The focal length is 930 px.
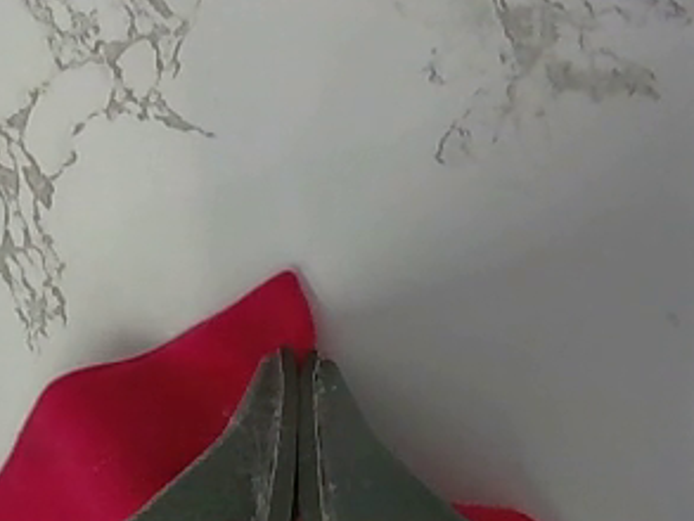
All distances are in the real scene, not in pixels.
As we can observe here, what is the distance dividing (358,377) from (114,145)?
61 mm

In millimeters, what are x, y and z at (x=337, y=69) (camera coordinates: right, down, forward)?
(-2, -31, 148)

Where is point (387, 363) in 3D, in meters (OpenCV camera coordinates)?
(0.006, 0.016, 0.149)

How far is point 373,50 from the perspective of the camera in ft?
0.479

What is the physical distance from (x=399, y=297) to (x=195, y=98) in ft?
0.162

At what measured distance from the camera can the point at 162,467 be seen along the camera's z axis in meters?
0.164

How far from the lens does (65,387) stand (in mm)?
170

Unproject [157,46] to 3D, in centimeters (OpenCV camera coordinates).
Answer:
(-3.3, -3.8, 16.1)

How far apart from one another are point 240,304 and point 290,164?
0.025 m

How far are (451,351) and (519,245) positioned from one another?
0.020 metres

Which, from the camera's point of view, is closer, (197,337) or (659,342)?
(659,342)

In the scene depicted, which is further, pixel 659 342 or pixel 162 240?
pixel 162 240

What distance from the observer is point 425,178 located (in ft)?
0.474

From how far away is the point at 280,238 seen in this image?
0.155 meters

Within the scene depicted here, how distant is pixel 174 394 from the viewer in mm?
164

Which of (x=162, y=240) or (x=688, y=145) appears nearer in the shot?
(x=688, y=145)

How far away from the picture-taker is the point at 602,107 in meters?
0.133

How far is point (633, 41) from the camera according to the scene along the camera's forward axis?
0.431ft

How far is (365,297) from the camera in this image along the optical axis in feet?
0.491

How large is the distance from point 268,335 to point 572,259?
0.169 ft

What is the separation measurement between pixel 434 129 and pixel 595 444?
0.053 meters
